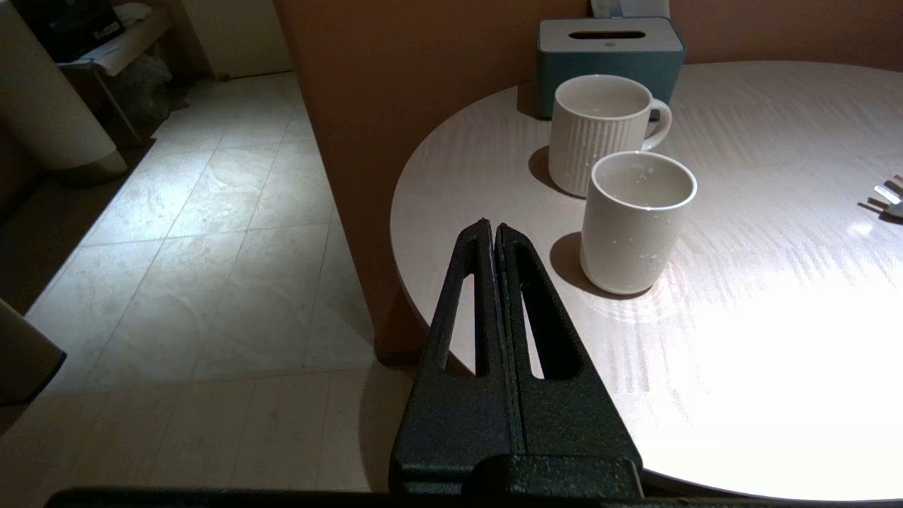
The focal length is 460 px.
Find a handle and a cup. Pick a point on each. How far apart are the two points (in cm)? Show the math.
Handle: at (659, 132), depth: about 50.0 cm
Cup: at (607, 104), depth: about 49.4 cm
Offset in the image plane: about 6.7 cm
Depth offset = 50.0 - 49.4 = 0.6 cm
Distance = sqrt(offset in the image plane^2 + depth offset^2) = sqrt(6.7^2 + 0.6^2) = 6.7 cm
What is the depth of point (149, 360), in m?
1.270
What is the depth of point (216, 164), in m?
1.875
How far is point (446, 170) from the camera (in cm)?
54.7
